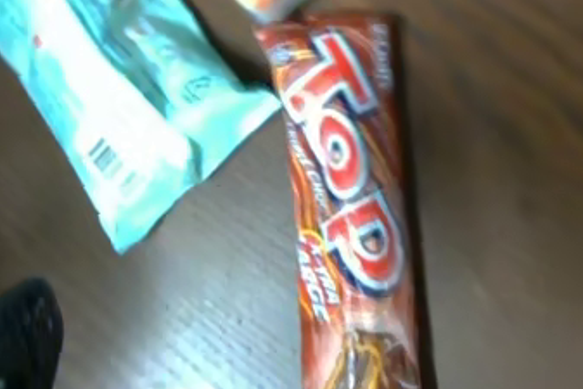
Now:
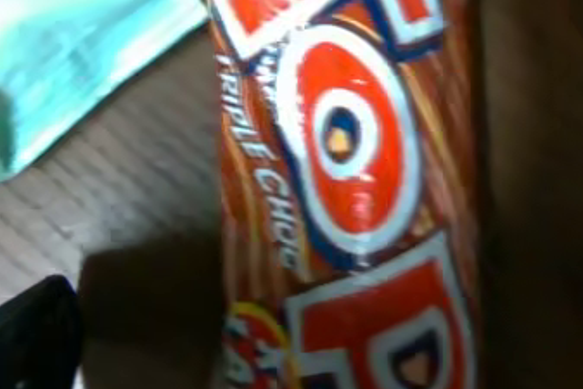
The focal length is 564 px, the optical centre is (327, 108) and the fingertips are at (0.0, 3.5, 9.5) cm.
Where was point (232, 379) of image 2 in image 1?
[302, 262]
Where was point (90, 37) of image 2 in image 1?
[234, 121]
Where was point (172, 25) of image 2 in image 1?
[266, 112]
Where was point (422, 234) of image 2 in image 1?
[370, 189]
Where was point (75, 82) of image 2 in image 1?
[227, 140]
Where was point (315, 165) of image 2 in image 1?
[328, 165]
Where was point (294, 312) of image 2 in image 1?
[324, 228]
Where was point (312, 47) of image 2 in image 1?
[323, 118]
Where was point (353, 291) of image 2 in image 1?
[344, 214]
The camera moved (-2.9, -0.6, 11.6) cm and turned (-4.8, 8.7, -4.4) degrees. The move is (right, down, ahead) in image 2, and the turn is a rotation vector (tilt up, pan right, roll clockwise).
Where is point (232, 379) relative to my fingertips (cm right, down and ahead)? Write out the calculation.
In image 1: (302, 262)
Lens distortion: small
Corrected for the turn = (302, 262) rotated by (4.8, -8.7, 4.4) degrees = (206, 209)
Parallax in y = 209 − 379 = -170 px
Pixels from centre = 209 − 108 = 101 px
Depth = (focal length × move down − pixels from centre × move ahead) / parallax = (564 × (-0.6) − 101 × 11.6) / (-170) = (-338.4 − 1171.6) / (-170) = -1510 / (-170) = 8.9 cm
Right of the camera = (x − centre x) × depth / focal length = (232 − 327) × 8.9 / 564 = -1.5 cm
Down from the camera = (y − centre y) × depth / focal length = (379 − 108) × 8.9 / 564 = 4.3 cm
From the fingertips = (right, down, depth) − fingertips = (-1.5, 4.3, 8.9) − (0.0, 3.5, 9.5) = (-1.5, 0.8, -0.6) cm
Is that point where the fingertips would close? yes
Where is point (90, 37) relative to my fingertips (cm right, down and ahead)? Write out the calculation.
In image 1: (234, 121)
Lens distortion: small
Corrected for the turn = (234, 121) rotated by (4.8, -8.7, 4.4) degrees = (144, 62)
Parallax in x = 144 − 90 = 54 px
Pixels from centre = 144 − 327 = -183 px
Depth = (focal length × move right − pixels from centre × move ahead) / parallax = (564 × (-2.9) − (-183) × 11.6) / 54 = (-1635.6 − (-2122.8)) / 54 = 487.2 / 54 = 9.0 cm
Right of the camera = (x − centre x) × depth / focal length = (90 − 327) × 9.0 / 564 = -3.8 cm
Down from the camera = (y − centre y) × depth / focal length = (37 − 108) × 9.0 / 564 = -1.1 cm
From the fingertips = (right, down, depth) − fingertips = (-3.8, -1.1, 9.0) − (0.0, 3.5, 9.5) = (-3.8, -4.6, -0.5) cm
Is that point where the fingertips would close? no
